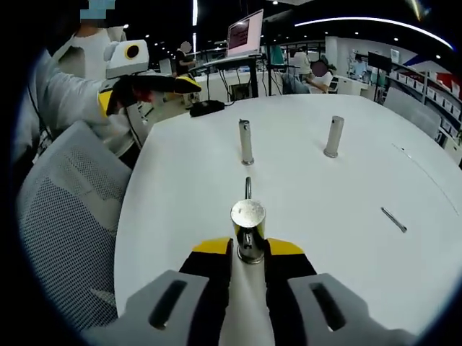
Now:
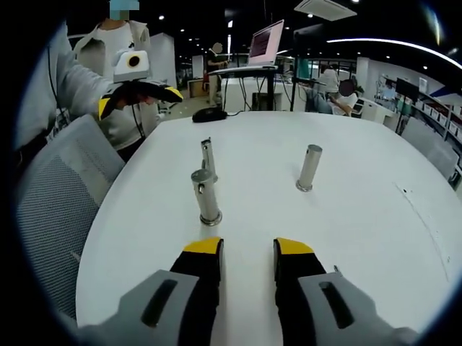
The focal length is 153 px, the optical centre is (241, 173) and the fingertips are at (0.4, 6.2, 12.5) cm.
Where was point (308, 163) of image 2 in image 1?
[334, 131]
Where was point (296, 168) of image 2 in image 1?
[316, 140]
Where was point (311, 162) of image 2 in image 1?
[336, 130]
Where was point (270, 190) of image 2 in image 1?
[305, 161]
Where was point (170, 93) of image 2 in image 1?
[183, 82]
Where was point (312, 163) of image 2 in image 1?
[337, 131]
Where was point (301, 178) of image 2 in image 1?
[328, 146]
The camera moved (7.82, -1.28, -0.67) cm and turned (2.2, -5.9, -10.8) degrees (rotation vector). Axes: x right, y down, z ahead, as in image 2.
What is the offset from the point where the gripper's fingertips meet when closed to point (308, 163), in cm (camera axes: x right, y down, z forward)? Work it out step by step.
In image 1: (334, 131)
Lens distortion: too large to triangulate
Estimated depth ≈ 18.2 cm
Right of the camera ≈ 8.6 cm
Down from the camera ≈ -1.3 cm
From the fingertips = (right, down, depth) − fingertips = (8.6, -1.3, 18.2) − (0.4, 6.2, 12.5) = (8.2, -7.5, 5.7) cm
Would the fingertips close on that exact spot? no
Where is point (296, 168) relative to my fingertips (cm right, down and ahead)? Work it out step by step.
In image 1: (316, 140)
Lens distortion: too large to triangulate
Estimated depth ≈ 24.9 cm
Right of the camera ≈ 9.4 cm
Down from the camera ≈ -0.9 cm
From the fingertips = (right, down, depth) − fingertips = (9.4, -0.9, 24.9) − (0.4, 6.2, 12.5) = (9.0, -7.1, 12.4) cm
Would the fingertips close on that exact spot? no
